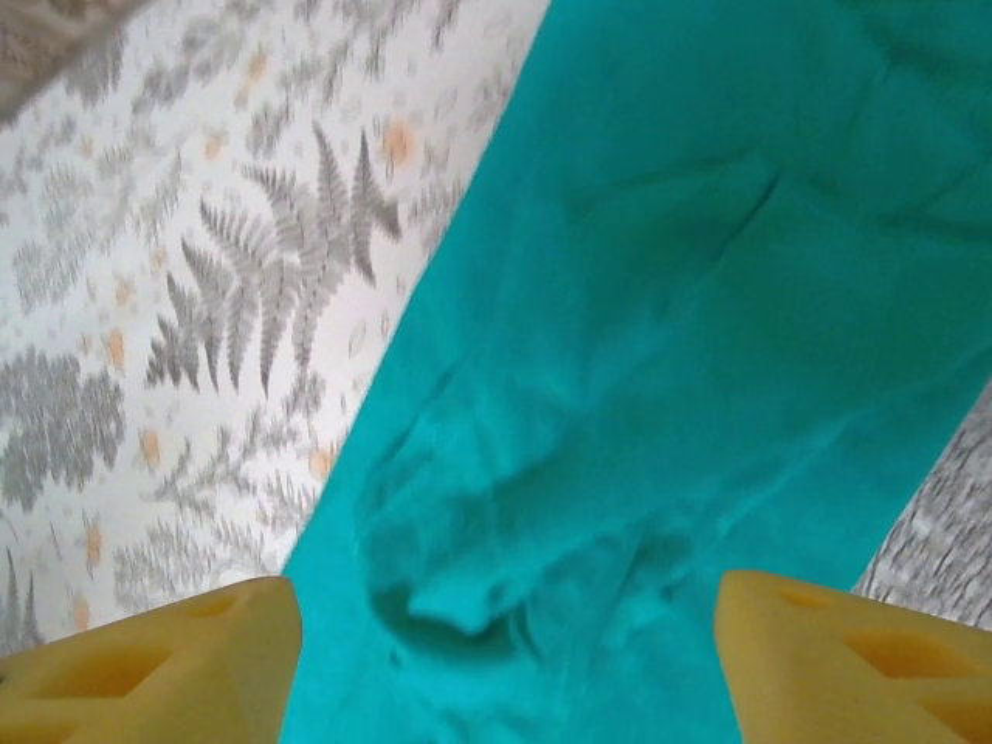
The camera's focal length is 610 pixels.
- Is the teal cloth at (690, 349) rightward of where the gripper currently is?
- yes
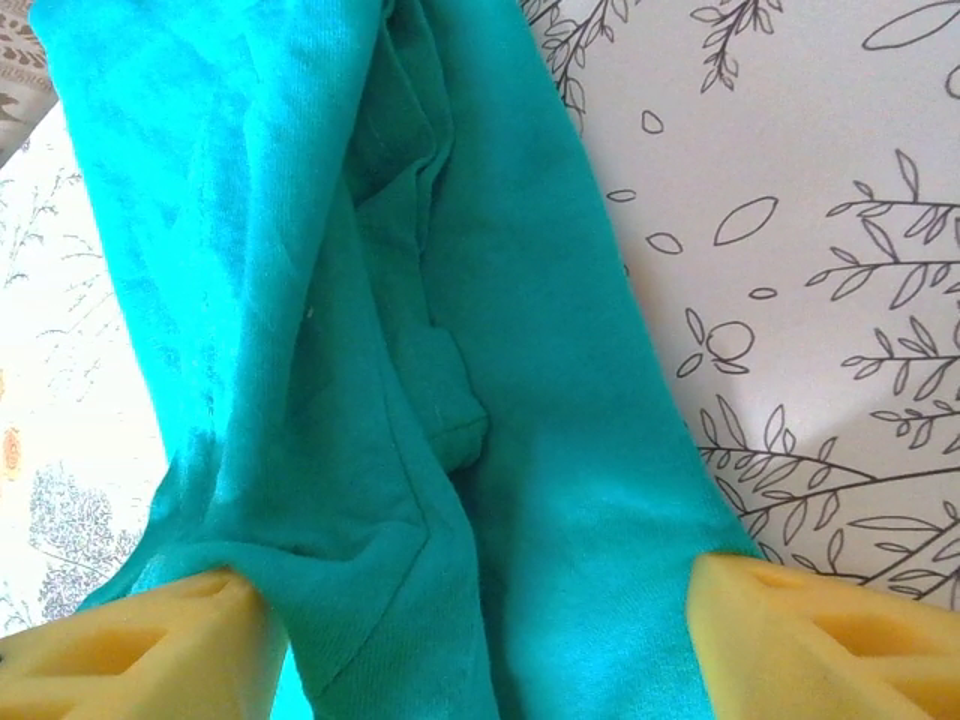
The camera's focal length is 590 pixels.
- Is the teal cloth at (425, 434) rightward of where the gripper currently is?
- no
